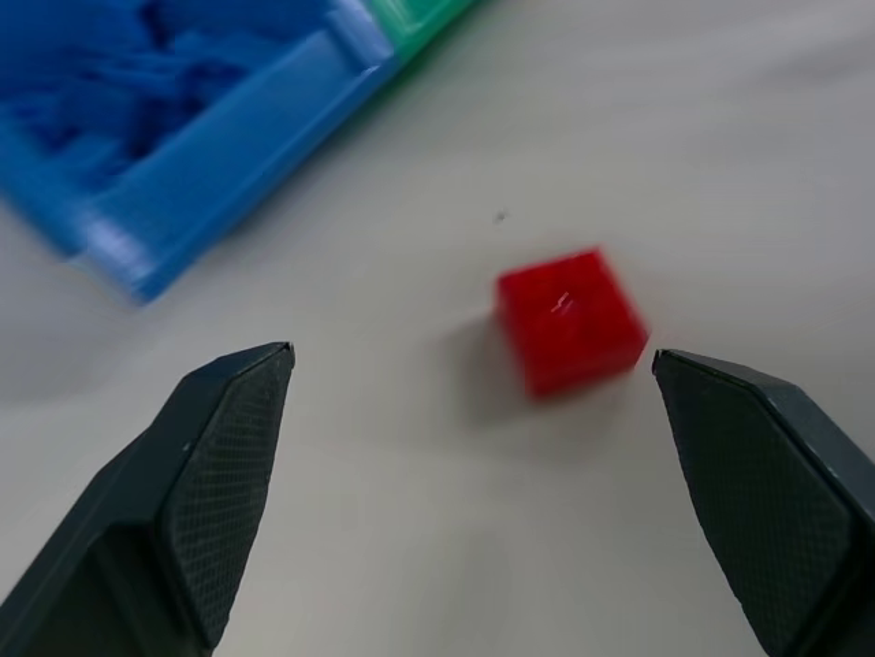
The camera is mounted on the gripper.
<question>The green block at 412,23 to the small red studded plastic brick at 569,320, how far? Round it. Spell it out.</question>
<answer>five inches</answer>
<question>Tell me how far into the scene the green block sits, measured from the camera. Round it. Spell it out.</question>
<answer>eight inches</answer>
